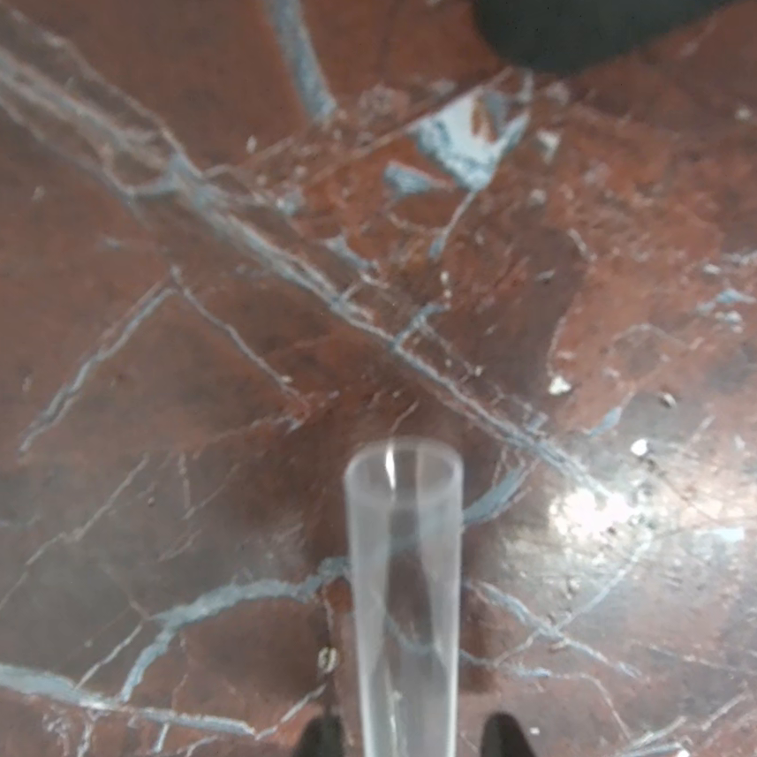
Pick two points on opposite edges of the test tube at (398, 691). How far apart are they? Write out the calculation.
Physical size ≈ 1.6 cm
Endpoints: (360, 691), (456, 691)
Apparent size = 456 - 360 = 96 px
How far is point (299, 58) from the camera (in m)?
0.068
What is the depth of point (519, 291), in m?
0.078
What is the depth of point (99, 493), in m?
0.089
